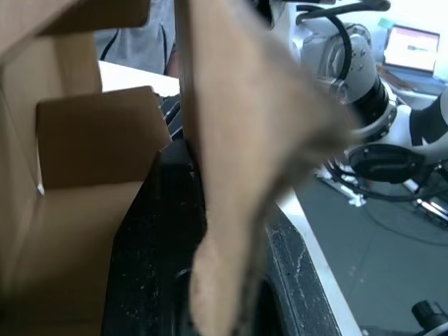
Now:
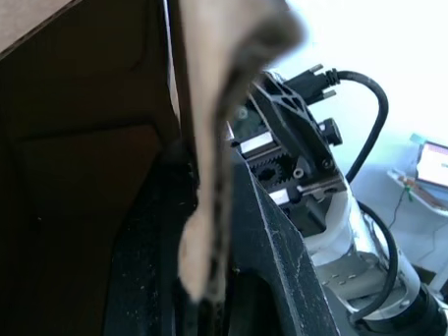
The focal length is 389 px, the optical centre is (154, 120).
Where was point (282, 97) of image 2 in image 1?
moved
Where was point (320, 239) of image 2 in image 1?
hidden
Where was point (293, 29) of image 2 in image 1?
moved
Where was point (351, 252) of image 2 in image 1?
hidden
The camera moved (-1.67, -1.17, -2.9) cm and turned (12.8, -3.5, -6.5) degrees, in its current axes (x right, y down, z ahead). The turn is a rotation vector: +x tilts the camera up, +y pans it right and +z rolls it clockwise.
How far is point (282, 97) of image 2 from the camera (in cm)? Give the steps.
Same point in image 1: it moved, so can't triangulate
Depth ≈ 17.3 cm
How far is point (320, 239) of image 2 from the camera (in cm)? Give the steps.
Same point in image 1: hidden, so can't triangulate
Depth ≈ 22.6 cm
